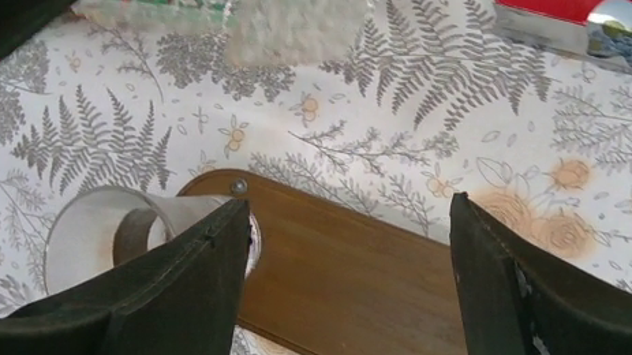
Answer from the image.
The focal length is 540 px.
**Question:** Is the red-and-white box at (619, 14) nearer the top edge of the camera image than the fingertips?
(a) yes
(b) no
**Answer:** a

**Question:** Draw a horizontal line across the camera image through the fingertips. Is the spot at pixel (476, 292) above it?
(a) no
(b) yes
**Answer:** a

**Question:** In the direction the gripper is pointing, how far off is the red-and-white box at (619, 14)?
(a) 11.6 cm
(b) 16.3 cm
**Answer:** b

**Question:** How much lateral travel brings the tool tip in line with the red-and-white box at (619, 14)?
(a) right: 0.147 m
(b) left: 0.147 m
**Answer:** a

